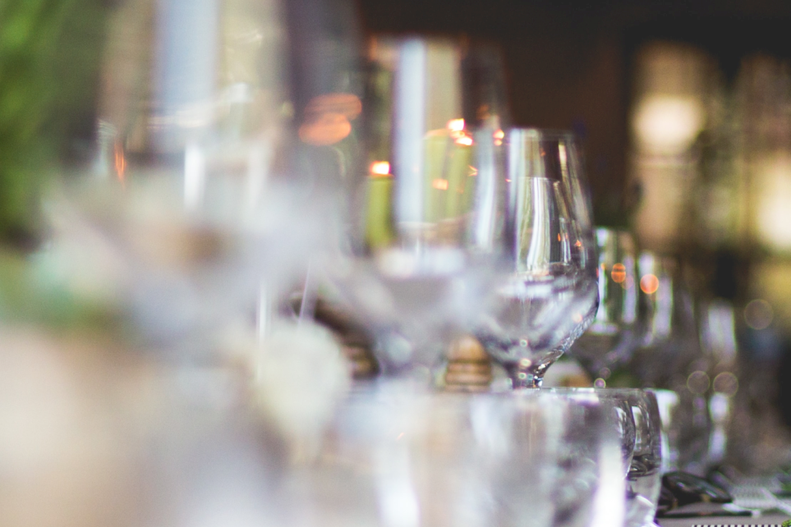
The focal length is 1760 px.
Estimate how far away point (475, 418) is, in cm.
77.2
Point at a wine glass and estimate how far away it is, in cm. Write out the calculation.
Pixel: (424, 201)
Endpoints: (401, 378), (443, 40)
Apparent size = sqrt((443 - 401)^2 + (378 - 40)^2) = 341 px
Real size ≈ 19.5 cm
Distance from the camera = focal length * real size / apparent size = 1760 * 19.5 / 341 = 100.6 cm
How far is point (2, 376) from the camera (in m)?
0.945
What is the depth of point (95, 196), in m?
0.877
